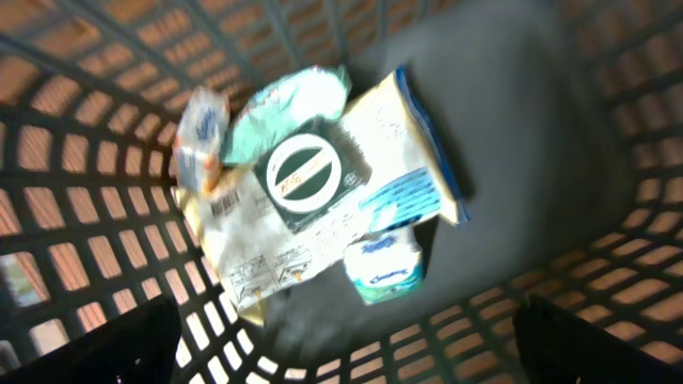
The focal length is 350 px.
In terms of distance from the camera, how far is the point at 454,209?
25.8 centimetres

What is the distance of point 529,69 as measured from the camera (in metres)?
0.30

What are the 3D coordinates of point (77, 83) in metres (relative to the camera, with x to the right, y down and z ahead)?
(-0.142, -0.059, 0.183)

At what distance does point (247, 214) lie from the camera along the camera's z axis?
0.27 metres

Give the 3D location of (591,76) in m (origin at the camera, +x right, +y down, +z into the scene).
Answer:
(0.207, -0.097, 0.285)

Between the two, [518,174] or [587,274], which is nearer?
[587,274]

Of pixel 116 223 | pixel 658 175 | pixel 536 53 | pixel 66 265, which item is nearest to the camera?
pixel 66 265

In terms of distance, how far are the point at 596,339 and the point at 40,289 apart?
0.709 ft

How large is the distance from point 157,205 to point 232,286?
0.08 m

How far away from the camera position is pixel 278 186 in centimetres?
25.5

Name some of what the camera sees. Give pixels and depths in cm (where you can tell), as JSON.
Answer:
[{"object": "wipes pack", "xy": [320, 197], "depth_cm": 25.1}, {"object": "basket", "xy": [630, 96]}]

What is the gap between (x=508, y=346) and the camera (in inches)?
8.62

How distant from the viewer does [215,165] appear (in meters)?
0.25

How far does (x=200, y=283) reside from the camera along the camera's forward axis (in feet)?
0.87

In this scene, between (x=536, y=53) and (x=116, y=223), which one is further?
(x=536, y=53)

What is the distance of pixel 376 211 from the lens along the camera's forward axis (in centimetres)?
25.4

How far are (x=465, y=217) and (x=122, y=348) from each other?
239 mm

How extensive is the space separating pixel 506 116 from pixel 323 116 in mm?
160
